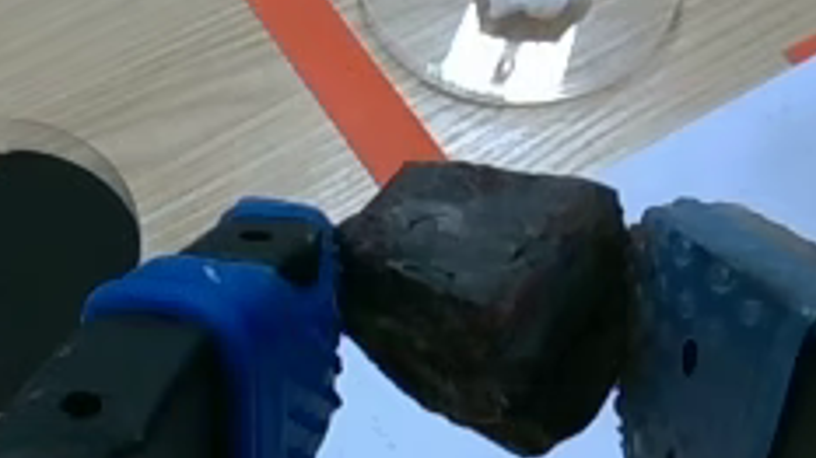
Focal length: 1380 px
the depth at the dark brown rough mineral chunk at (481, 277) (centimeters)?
13.0
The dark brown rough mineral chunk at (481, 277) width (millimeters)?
29
